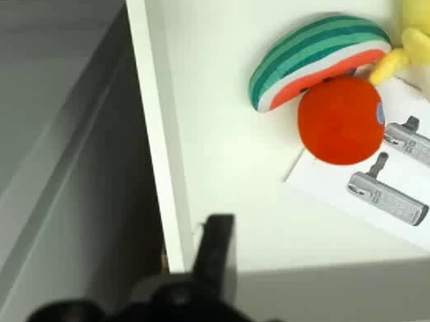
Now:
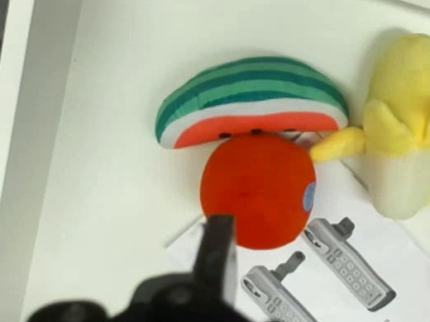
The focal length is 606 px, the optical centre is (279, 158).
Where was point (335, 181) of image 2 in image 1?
[394, 92]
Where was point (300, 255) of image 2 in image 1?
[384, 154]
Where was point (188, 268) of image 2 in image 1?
[304, 191]
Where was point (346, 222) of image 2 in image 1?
[412, 119]
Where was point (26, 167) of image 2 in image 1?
[174, 161]
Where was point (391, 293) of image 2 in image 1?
out of view
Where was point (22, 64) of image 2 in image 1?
[158, 96]
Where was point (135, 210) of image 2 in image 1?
[252, 162]
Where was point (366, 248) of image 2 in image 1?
out of view
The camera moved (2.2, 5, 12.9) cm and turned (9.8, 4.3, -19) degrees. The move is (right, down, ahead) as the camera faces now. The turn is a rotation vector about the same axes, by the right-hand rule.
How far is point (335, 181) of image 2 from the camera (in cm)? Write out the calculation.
Match in image 1: (394, 92)
Lens distortion: small
Without the rotation = (394, 92) rotated by (-9.8, -4.3, 19) degrees = (346, 227)
Shift in y = 227 - 181 = 46 px
Pixels from centre = 227 - 158 = 69 px
Depth = (focal length · move down - pixels from centre · move ahead) / shift = (606 · 5 - 69 · 12.9) / 46 = (3030 - 890.1) / 46 = 2139.9 / 46 = 46.5 cm
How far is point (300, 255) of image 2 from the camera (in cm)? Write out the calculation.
Match in image 1: (384, 154)
Lens distortion: small
Without the rotation = (384, 154) rotated by (-9.8, -4.3, 19) degrees = (318, 284)
Shift in y = 284 - 255 = 29 px
Pixels from centre = 284 - 158 = 126 px
Depth = (focal length · move down - pixels from centre · move ahead) / shift = (606 · 5 - 126 · 12.9) / 29 = (3030 - 1625.4) / 29 = 1404.6 / 29 = 48.4 cm
